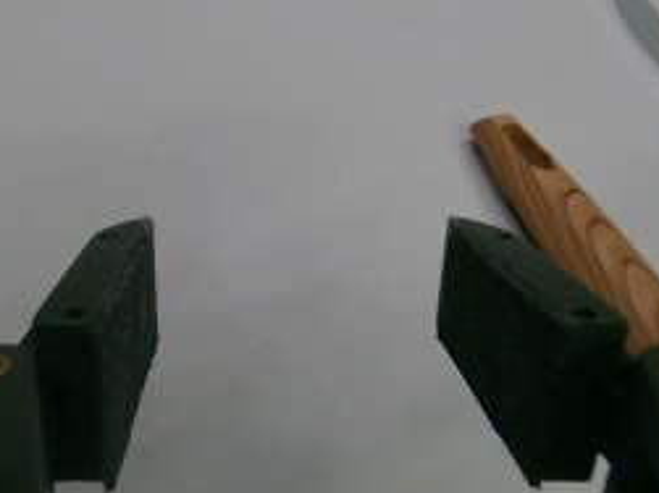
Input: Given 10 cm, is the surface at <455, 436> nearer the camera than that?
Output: No
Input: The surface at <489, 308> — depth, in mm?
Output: 90 mm
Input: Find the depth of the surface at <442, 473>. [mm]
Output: 138 mm
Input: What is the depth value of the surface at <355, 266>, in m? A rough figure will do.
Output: 0.16 m
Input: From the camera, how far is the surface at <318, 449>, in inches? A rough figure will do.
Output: 5 in
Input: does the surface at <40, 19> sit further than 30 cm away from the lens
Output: No
